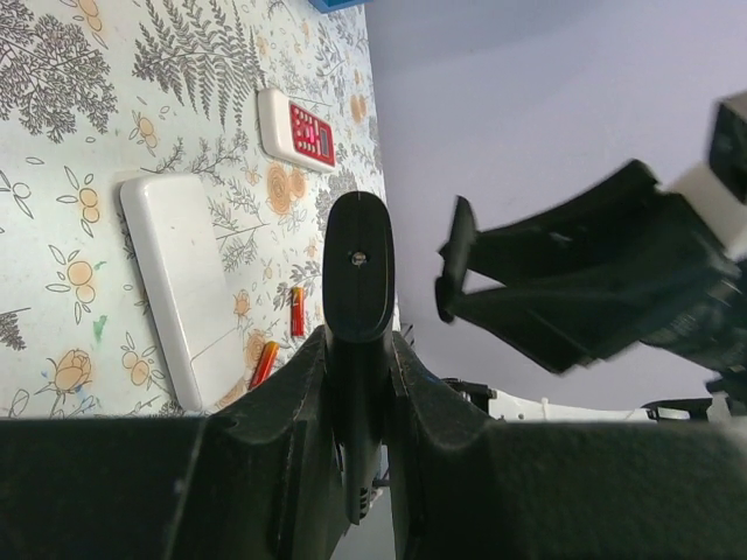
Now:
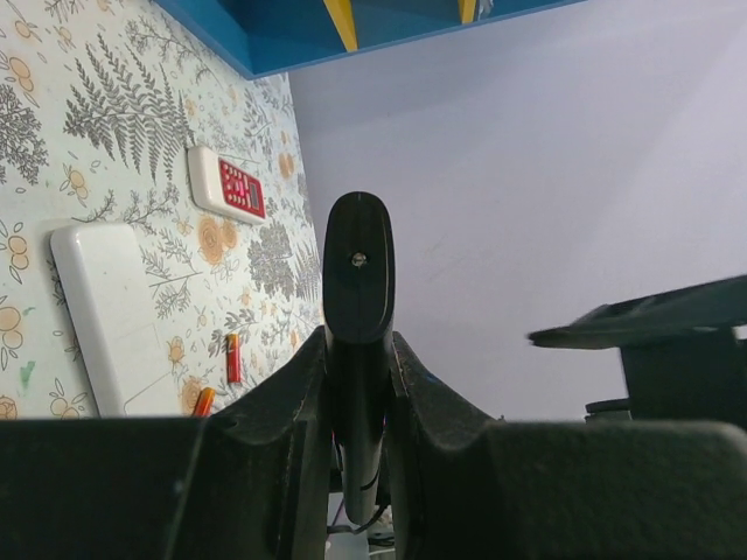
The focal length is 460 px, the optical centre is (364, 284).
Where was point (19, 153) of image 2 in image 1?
[88, 99]
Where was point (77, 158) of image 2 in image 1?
[146, 103]
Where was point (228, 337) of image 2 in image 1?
[293, 290]
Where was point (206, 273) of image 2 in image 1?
[273, 224]
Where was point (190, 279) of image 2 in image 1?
[258, 230]
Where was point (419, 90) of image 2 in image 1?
[508, 23]
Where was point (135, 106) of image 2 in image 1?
[205, 45]
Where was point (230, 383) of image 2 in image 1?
[293, 336]
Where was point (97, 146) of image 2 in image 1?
[166, 90]
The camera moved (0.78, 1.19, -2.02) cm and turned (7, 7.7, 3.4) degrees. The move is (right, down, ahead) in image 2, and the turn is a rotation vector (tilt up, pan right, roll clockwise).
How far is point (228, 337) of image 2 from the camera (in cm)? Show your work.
In image 1: (293, 290)
Lens distortion: small
Without the rotation = (293, 290) rotated by (-7, -7.7, -3.4) degrees = (229, 354)
Parallax in y = 354 - 337 = 17 px
Pixels from centre = 354 - 284 = 70 px
Depth = (focal length · move down - pixels from centre · move ahead) / parallax = (460 · 1.19 - 70 · (-2.02)) / 17 = (547.4 - (-141.4)) / 17 = 688.8 / 17 = 40.5 cm
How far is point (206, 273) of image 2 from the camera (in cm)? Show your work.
In image 1: (273, 224)
Lens distortion: small
Without the rotation = (273, 224) rotated by (-7, -7.7, -3.4) degrees = (206, 287)
Parallax in y = 287 - 273 = 14 px
Pixels from centre = 287 - 284 = 3 px
Depth = (focal length · move down - pixels from centre · move ahead) / parallax = (460 · 1.19 - 3 · (-2.02)) / 14 = (547.4 - (-6.06)) / 14 = 553.46 / 14 = 39.5 cm
